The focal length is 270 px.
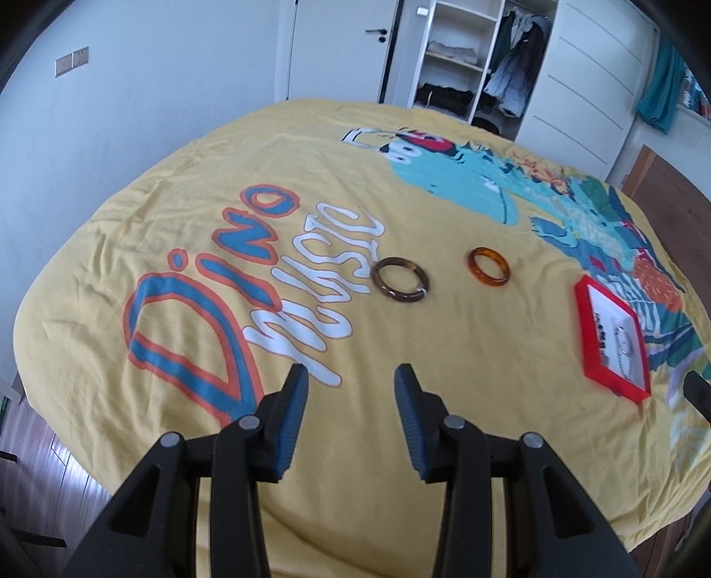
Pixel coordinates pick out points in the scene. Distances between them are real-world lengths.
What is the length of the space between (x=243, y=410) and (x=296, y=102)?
1.208 m

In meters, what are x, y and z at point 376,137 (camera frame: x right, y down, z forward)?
(0.069, -0.464, 0.679)

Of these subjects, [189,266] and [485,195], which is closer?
[189,266]

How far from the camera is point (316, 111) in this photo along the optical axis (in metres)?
0.818

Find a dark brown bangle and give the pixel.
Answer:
(402, 281)

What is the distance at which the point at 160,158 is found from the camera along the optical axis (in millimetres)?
1067

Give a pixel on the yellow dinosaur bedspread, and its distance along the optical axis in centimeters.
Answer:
(374, 459), 20.8 centimeters

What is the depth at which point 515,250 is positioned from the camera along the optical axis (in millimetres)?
432

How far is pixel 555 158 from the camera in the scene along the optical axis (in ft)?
3.770

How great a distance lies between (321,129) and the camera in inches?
26.40

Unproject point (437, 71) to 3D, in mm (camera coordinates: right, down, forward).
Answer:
(586, -1569, 1322)

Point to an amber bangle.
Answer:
(489, 266)

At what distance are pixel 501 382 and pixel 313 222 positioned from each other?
33.1 centimetres

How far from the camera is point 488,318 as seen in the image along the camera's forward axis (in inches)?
13.15

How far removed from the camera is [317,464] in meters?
0.199

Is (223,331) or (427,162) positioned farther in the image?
(427,162)

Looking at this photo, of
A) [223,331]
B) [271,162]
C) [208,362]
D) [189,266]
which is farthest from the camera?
[271,162]

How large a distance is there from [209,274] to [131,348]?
131mm

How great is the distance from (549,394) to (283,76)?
2562 millimetres

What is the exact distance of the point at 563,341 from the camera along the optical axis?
1.060 feet
